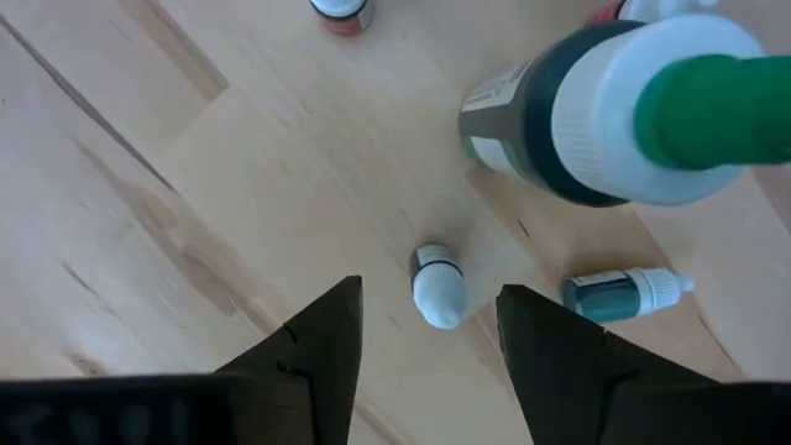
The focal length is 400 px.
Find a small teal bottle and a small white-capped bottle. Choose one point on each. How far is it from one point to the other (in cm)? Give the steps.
Small teal bottle: at (624, 293), depth ≈ 14.7 cm
Small white-capped bottle: at (435, 284), depth ≈ 12.7 cm
Difference in the image plane ≈ 7.2 cm
Depth difference = 14.7 - 12.7 = 2.0 cm
Distance = √(difference in the image plane² + depth difference²) = √(7.2² + 2.0²) = 7.5 cm
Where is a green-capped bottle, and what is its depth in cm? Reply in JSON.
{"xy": [618, 111], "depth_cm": 5.7}
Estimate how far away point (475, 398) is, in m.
0.18
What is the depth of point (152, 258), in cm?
15.8
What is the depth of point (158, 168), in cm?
15.0
